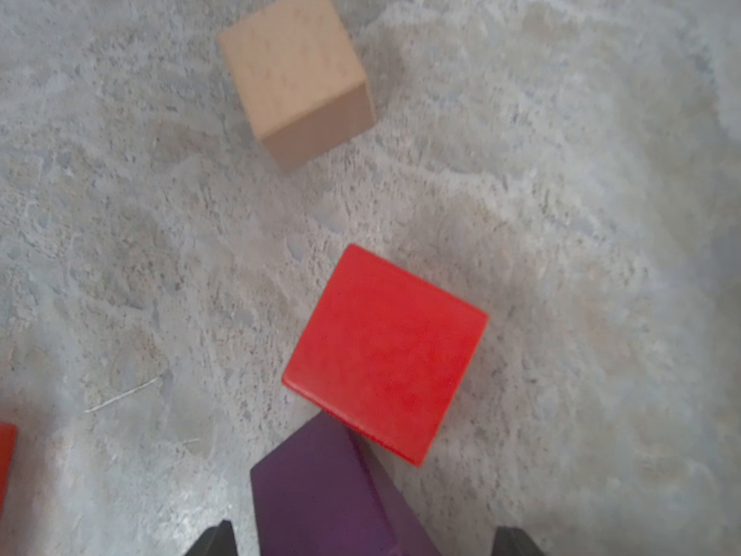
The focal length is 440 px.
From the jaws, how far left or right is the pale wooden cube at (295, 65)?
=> Left 0.018 metres
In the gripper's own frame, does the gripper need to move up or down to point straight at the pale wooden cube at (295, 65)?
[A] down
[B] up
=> B
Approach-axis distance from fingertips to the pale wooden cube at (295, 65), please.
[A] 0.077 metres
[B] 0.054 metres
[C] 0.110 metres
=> B
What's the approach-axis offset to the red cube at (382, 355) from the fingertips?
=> 0.007 metres
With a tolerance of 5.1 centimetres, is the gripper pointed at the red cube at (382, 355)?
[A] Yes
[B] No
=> A
